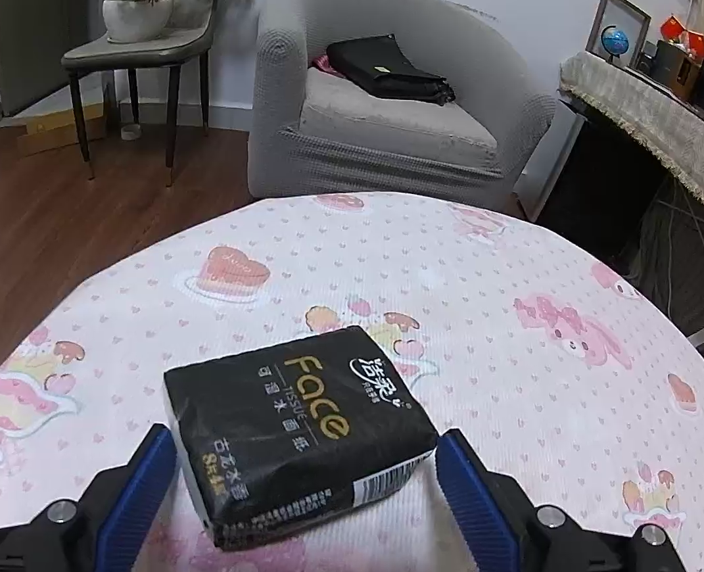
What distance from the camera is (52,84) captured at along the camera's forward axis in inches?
66.13

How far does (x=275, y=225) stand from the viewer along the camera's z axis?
0.204 m

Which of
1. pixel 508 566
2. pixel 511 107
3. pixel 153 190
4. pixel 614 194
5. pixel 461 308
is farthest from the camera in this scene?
pixel 614 194

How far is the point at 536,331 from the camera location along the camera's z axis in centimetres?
19.3

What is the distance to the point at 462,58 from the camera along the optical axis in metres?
1.024

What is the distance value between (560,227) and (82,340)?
154.3cm

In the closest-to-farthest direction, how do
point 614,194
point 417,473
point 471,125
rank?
point 417,473
point 471,125
point 614,194

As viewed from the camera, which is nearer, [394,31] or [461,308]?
[461,308]

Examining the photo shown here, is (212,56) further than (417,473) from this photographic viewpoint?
Yes

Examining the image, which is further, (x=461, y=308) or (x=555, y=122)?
(x=555, y=122)

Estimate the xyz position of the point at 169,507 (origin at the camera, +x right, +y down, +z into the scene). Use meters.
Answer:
(-0.053, 0.066, 0.098)

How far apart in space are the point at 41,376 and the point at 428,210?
8.90 inches

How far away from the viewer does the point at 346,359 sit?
0.126 meters

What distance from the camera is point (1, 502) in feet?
0.255

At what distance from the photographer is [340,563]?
3.89 inches

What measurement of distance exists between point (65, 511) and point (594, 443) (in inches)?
7.75

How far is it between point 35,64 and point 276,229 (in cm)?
244.4

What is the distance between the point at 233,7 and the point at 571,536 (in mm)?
1543

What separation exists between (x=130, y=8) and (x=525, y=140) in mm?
1093

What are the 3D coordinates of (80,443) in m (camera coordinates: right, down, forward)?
(-0.088, 0.050, 0.103)

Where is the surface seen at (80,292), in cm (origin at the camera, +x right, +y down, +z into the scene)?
(-11.7, 0.1, 14.7)

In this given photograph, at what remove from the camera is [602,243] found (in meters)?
1.365

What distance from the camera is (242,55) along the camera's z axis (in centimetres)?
125.7
